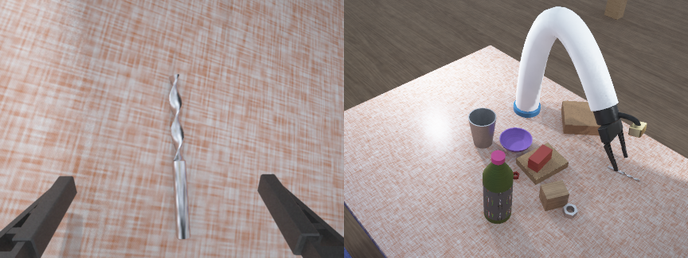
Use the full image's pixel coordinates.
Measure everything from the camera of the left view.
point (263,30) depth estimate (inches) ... 6.5
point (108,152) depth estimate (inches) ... 4.5
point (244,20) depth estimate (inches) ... 6.3
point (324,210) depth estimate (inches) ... 5.9
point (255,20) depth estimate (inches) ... 6.5
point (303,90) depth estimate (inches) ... 6.5
